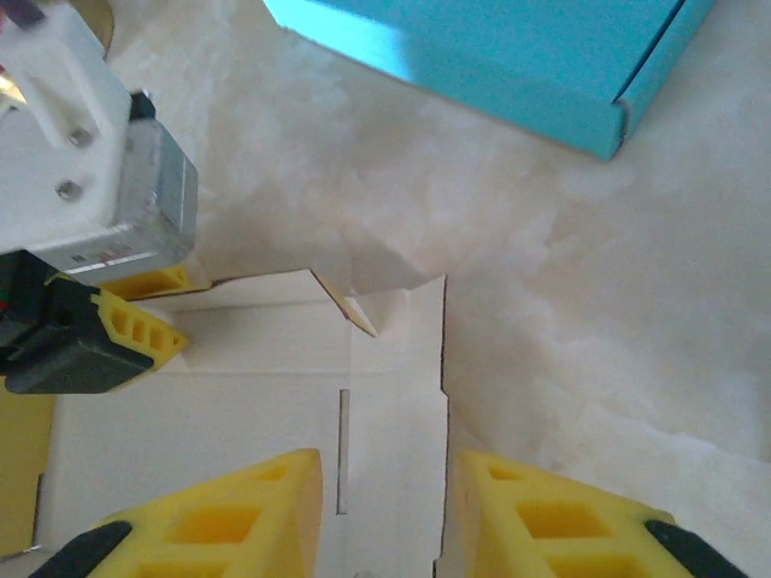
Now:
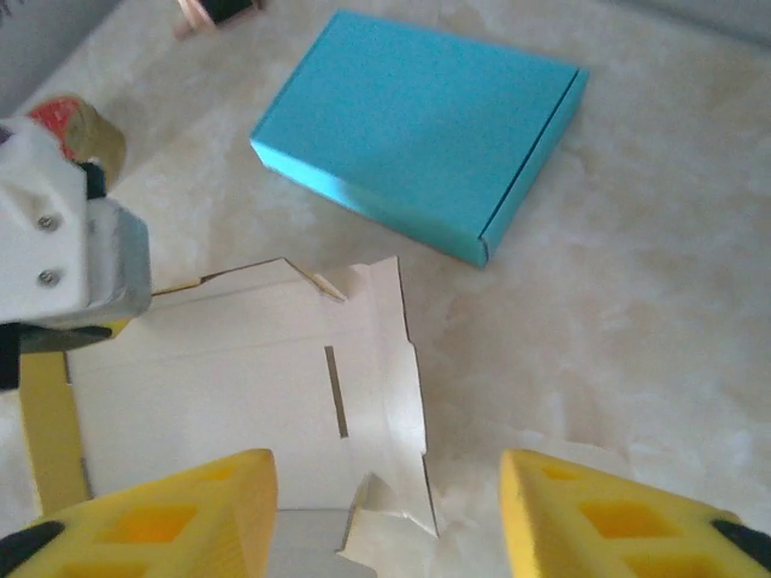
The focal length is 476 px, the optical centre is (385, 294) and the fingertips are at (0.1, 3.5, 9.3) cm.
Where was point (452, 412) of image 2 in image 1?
[546, 391]
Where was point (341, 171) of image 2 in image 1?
[390, 16]
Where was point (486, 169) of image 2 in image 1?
out of view
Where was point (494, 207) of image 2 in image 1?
[644, 50]
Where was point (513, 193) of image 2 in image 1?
[678, 25]
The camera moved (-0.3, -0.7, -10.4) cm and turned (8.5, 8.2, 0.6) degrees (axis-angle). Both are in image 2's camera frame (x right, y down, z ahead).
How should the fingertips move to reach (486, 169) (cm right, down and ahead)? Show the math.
Same point in image 1: out of view, so can't triangulate
Depth by eye ≈ 28.5 cm
Right of the camera = (x - centre x) × depth / focal length = (486 - 385) × 28.5 / 476 = 6.0 cm
Down from the camera = (y - centre y) × depth / focal length = (169 - 294) × 28.5 / 476 = -7.5 cm
Offset = (right, down, depth) - fingertips = (6.0, -7.5, 28.5) - (0.1, 3.5, 9.3) = (5.9, -11.0, 19.2) cm
Between the fingers? no
